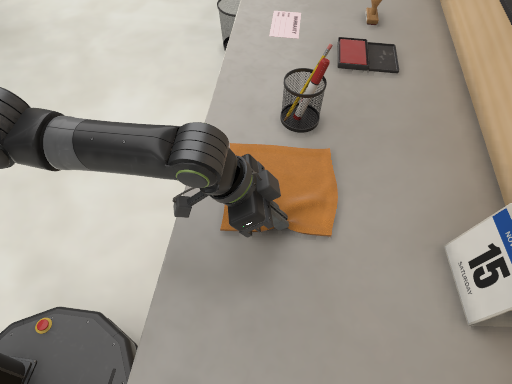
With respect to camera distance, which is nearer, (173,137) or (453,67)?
(173,137)

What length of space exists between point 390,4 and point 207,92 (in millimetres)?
1290

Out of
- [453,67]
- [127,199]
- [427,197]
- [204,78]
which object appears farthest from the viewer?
[204,78]

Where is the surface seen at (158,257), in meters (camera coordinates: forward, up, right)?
(1.557, -0.273, -0.407)

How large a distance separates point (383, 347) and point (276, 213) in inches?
9.62

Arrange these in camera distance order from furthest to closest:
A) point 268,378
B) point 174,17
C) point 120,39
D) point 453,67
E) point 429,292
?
point 174,17, point 120,39, point 453,67, point 429,292, point 268,378

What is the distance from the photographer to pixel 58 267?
5.002ft

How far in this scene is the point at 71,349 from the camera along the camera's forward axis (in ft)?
3.599

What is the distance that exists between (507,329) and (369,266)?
8.16 inches

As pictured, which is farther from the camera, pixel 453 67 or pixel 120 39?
pixel 120 39

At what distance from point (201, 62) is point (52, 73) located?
897 millimetres

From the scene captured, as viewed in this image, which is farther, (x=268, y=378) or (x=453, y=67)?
(x=453, y=67)

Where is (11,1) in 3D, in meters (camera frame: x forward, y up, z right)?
(2.736, 1.396, -1.792)

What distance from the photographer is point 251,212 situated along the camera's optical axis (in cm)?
50.0

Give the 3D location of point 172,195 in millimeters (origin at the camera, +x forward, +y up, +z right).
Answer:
(1743, -16, -390)

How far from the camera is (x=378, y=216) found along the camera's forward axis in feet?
2.132

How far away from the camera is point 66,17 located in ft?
8.599

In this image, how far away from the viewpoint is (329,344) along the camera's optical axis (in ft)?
1.720

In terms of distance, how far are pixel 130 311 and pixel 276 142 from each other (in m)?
1.017

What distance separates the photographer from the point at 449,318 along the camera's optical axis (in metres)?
0.548

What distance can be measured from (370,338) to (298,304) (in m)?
0.110

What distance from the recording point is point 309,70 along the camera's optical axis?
0.733m

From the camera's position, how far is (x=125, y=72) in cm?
227.2
